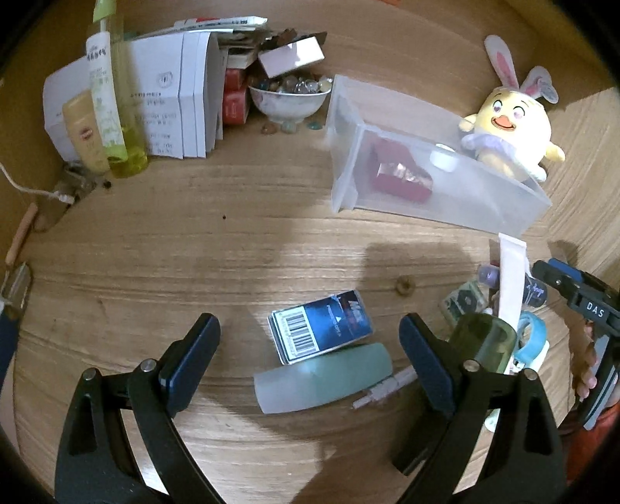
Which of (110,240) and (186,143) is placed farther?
(186,143)

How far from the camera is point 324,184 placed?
0.698 feet

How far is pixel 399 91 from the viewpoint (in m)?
0.31

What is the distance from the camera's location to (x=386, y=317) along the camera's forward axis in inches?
5.59

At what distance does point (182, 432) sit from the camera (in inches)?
3.27

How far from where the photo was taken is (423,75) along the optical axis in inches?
11.17

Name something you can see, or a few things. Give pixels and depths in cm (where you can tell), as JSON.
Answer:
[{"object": "wooden counter", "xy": [201, 248], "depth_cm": 15.3}, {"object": "long white tube", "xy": [511, 279], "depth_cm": 13.9}, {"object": "blue box", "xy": [320, 327], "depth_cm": 11.4}, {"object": "dark green bottle", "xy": [484, 341], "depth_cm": 8.7}, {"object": "pale green tube", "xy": [323, 378], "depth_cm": 10.3}, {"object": "tall yellow-green bottle", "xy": [112, 105]}]

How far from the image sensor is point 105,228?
0.15m

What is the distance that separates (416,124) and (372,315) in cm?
26.6

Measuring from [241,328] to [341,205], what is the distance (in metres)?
0.12

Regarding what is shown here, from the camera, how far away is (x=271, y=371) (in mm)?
103

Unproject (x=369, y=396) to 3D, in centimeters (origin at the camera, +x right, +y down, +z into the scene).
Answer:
(3.2, 7.7, 10.5)

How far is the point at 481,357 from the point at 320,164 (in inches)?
8.56

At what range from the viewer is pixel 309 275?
0.503 ft

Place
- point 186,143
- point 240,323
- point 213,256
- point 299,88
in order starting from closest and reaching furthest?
1. point 240,323
2. point 213,256
3. point 186,143
4. point 299,88

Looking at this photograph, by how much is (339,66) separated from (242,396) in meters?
0.40

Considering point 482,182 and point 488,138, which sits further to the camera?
point 488,138

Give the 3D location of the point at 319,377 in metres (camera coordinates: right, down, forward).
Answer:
(0.005, 0.061, 0.103)
